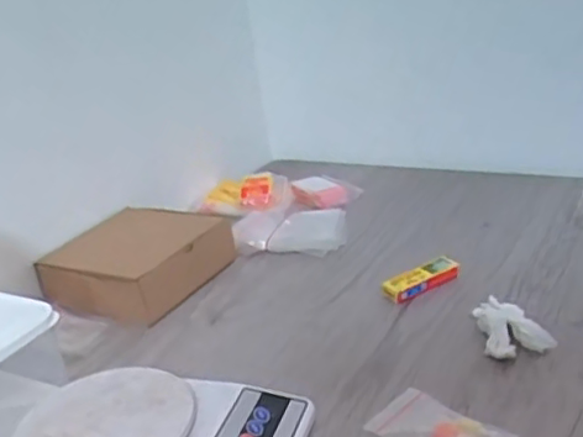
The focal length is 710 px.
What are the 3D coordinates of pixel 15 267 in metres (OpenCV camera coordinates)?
(-0.297, 0.053, 0.766)

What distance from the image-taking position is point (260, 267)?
0.81m

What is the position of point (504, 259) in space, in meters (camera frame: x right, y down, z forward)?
(0.225, 0.044, 0.740)

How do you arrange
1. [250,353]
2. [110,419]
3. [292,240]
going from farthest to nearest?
[292,240] > [250,353] > [110,419]

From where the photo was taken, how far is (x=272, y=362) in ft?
2.06

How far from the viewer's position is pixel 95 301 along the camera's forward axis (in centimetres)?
74.2

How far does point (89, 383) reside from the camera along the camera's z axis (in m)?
0.58

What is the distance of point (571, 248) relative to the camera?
2.443ft

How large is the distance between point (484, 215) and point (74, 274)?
481 millimetres

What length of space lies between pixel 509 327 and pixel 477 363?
45mm

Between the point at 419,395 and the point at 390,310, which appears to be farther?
the point at 390,310

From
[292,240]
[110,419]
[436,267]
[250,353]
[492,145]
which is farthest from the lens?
[492,145]

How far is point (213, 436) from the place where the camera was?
517mm

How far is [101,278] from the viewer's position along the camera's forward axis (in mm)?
729

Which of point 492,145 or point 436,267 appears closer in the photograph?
point 436,267

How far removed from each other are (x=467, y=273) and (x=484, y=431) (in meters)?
0.25

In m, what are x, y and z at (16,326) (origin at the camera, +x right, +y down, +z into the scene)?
(-0.222, 0.087, 0.574)

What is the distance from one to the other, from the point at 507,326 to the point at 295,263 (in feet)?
0.88

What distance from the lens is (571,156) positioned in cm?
109.1

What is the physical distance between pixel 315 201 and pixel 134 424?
0.48 meters

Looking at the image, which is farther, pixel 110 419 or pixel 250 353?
pixel 250 353

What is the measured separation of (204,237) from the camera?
788 mm

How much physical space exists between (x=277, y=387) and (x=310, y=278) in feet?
0.69
